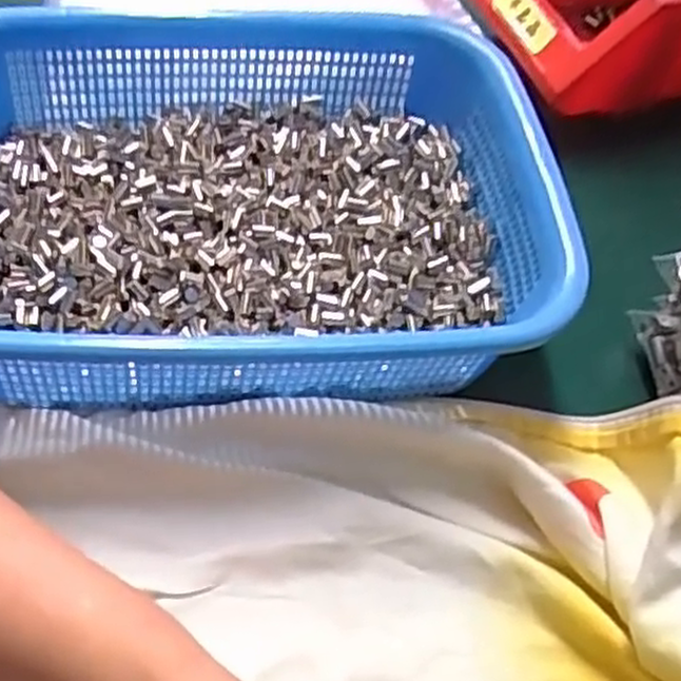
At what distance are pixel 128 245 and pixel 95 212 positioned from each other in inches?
1.14

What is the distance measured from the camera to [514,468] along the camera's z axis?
13.38 inches

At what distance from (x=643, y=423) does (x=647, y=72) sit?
0.818 feet

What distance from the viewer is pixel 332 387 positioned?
1.164 ft

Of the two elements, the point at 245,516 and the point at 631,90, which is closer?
the point at 245,516

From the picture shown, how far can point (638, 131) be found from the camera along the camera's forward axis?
0.546 meters

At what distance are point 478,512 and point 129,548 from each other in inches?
5.98

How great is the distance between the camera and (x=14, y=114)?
417mm

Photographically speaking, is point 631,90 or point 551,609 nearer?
point 551,609

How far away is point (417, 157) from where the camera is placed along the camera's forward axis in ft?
1.451

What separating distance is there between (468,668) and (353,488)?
8.8cm

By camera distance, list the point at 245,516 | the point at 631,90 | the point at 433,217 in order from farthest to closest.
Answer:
the point at 631,90 > the point at 433,217 > the point at 245,516

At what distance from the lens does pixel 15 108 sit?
1.363 ft

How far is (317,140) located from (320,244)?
69 mm

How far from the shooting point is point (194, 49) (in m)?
0.421

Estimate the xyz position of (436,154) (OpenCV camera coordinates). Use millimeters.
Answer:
(48, -94, 450)

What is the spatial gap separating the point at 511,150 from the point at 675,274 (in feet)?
0.321

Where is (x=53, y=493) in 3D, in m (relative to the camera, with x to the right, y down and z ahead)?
(-0.122, 0.064, 0.319)

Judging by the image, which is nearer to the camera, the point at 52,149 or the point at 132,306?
the point at 132,306

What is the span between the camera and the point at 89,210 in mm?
386

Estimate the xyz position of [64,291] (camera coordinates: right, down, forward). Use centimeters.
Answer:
(-12.6, -2.2, 35.5)

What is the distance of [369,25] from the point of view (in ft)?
1.453

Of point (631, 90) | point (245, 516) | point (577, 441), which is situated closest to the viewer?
point (245, 516)
